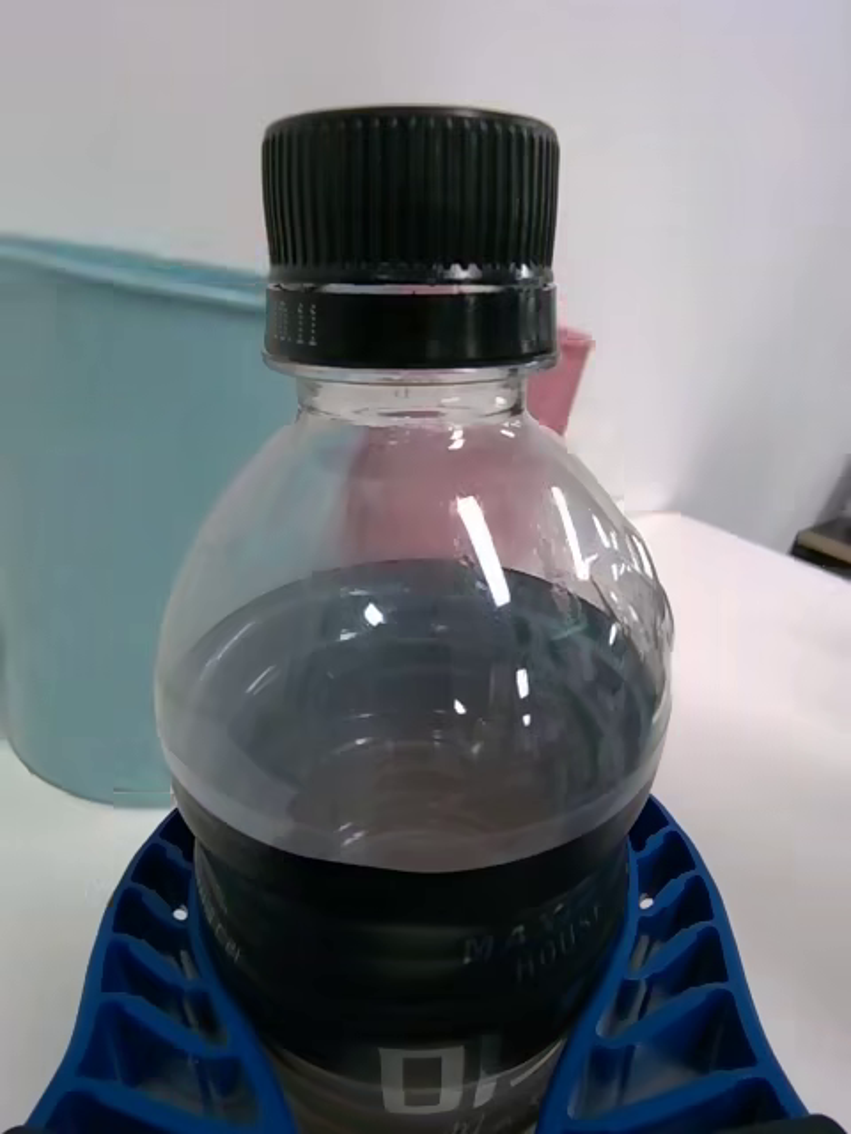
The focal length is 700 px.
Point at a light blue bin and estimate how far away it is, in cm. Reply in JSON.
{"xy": [119, 411], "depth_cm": 23.2}
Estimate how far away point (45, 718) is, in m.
0.30
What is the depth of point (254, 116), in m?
0.36
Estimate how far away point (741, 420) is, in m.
0.98
